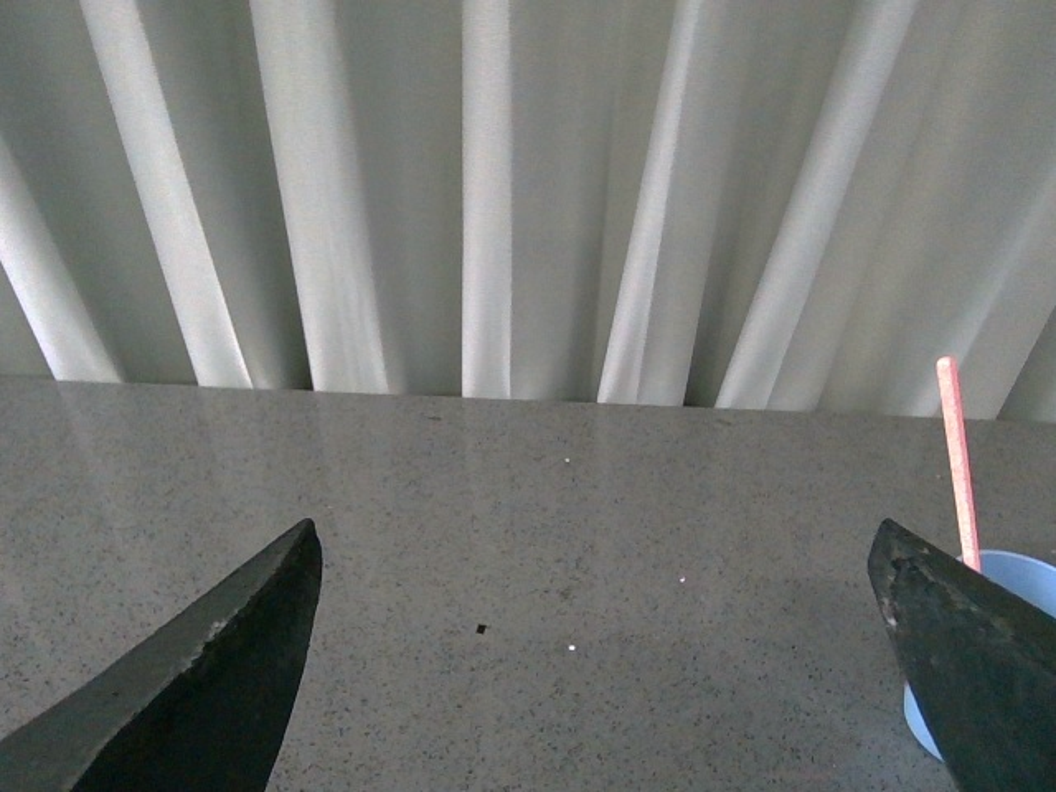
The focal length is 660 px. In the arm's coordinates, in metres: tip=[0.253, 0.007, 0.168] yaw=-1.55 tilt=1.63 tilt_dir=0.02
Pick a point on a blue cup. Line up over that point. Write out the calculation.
Blue cup: pixel (1025, 576)
Where the gripper would land: below the image
Offset right in the image ~ 0.252 m
Offset up in the image ~ 0.177 m
Image right, in the arm's axes = (cos(yaw), sin(yaw)) = (cos(-1.55), sin(-1.55)) = (0.021, -1.000)
Image up, in the arm's axes = (-sin(yaw), cos(yaw)) = (1.000, 0.021)
Move = offset right * image right + offset up * image up = 0.252 * (0.021, -1.000) + 0.177 * (1.000, 0.021) = (0.182, -0.248) m
Goal = tip + move = (0.253, 0.007) + (0.182, -0.248) = (0.435, -0.241) m
Distance to move = sqrt(0.182**2 + (-0.248)**2) = 0.308 m
Lined up already (within 0.02 m)? 0.308 >= 0.02, so no
